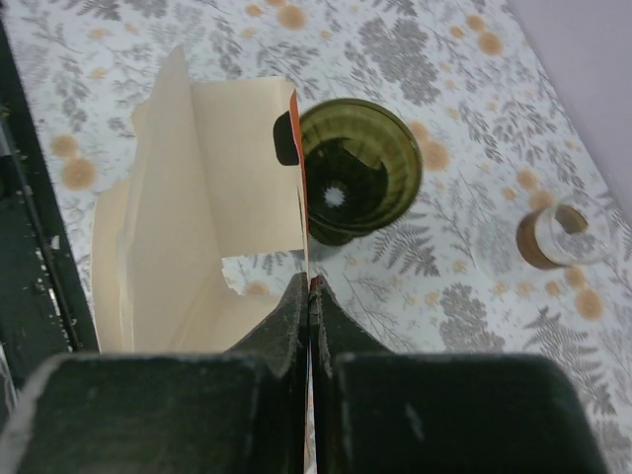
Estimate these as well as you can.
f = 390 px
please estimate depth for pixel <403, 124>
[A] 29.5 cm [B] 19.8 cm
A
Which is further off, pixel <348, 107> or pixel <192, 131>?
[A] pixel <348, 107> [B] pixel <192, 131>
A
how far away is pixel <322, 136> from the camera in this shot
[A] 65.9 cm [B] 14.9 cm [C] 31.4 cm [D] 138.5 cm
C
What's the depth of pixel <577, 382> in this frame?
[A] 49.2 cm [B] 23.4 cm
A
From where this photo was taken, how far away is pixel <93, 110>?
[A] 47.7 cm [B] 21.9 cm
A
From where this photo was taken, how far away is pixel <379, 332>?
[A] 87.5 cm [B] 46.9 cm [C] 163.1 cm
B
